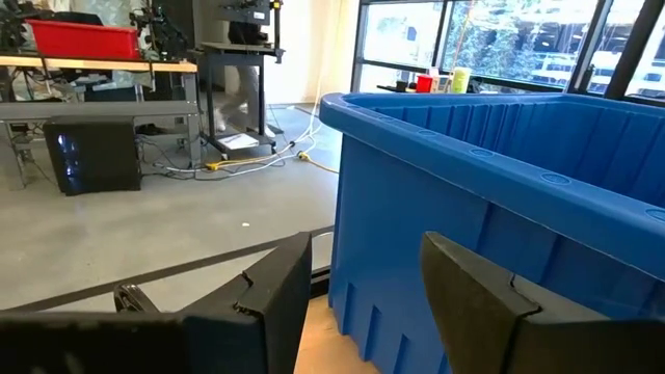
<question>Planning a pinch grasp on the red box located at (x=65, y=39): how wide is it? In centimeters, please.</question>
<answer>about 20 centimeters</answer>
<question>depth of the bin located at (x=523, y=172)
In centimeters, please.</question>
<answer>about 12 centimeters</answer>
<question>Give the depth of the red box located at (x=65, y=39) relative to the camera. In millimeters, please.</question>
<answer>about 2073 millimeters</answer>
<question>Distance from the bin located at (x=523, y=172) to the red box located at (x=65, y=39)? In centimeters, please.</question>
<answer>about 278 centimeters</answer>
